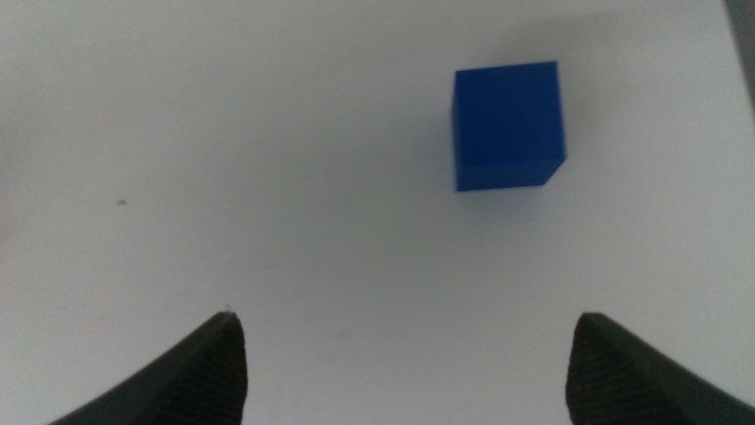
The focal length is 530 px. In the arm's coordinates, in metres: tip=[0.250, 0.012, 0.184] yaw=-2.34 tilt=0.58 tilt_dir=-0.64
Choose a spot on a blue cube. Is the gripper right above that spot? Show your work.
Blue cube: pixel (507, 126)
Going straight down, the gripper lands at: (418, 341)
Error right in the picture ≈ 0.044 m
Error up in the picture ≈ 0.101 m
Picture right, in the arm's axes = (cos(yaw), sin(yaw)) = (cos(-2.34), sin(-2.34)) = (-0.696, -0.718)
Picture up, in the arm's axes = (-sin(yaw), cos(yaw)) = (0.718, -0.696)
Move = error right * picture right + error up * picture up = 0.044 * (-0.696, -0.718) + 0.101 * (0.718, -0.696) = (0.042, -0.102) m
Target = tip + move = (0.250, 0.012) + (0.042, -0.102) = (0.292, -0.090) m
Distance to move = sqrt(0.042^2 + (-0.102)^2) = 0.110 m
Lined up (within 0.02 m)? 0.110 >= 0.02, so no
